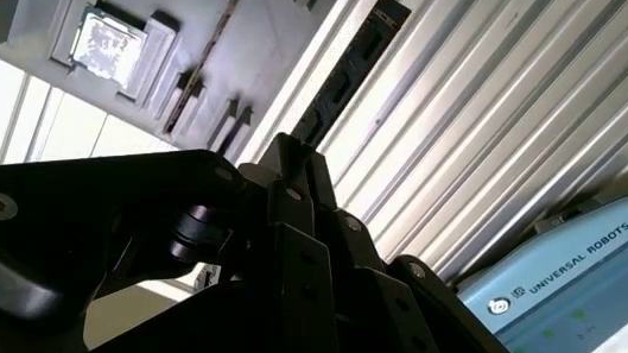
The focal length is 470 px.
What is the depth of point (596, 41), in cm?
29.3
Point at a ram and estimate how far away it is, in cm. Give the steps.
Location: (350, 65)
Endpoints: (304, 142), (397, 1)
Apparent span = sqrt((397 - 304)^2 + (142 - 1)^2) = 169 px
Actual span: about 5.1 cm
Distance = focal length * actual span / apparent span = 470 * 5.1 / 169 = 14.2 cm
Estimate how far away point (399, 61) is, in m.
0.30
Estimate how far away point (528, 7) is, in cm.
28.3
